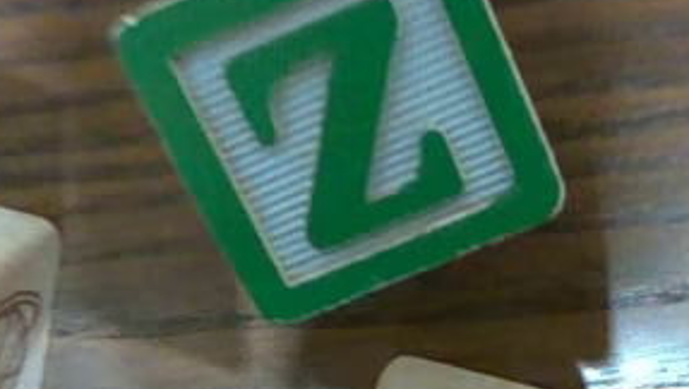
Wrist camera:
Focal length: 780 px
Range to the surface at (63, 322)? 109 mm.
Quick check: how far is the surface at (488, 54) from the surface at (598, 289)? Around 49 mm, point to point.
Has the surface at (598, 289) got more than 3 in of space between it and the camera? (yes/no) Yes.
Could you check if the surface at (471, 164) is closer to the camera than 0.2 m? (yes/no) Yes.
